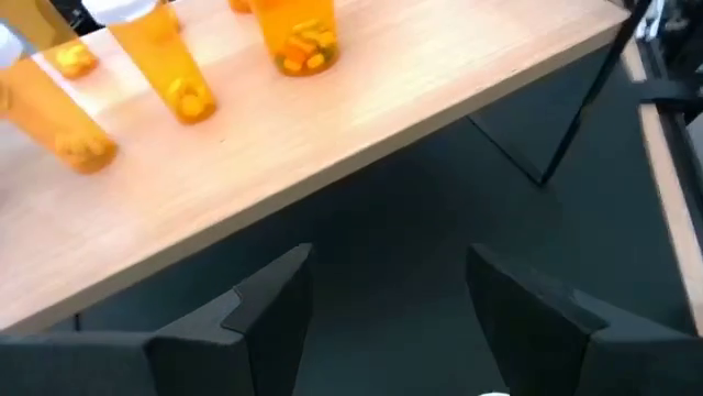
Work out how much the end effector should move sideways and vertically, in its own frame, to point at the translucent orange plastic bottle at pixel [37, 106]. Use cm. Move 13.9 cm to the left and 4.3 cm up.
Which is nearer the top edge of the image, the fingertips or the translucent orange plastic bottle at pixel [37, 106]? The translucent orange plastic bottle at pixel [37, 106] is nearer the top of the image than the fingertips.
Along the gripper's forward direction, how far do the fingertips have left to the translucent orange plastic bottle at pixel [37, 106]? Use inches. Around 2.0 in forward.
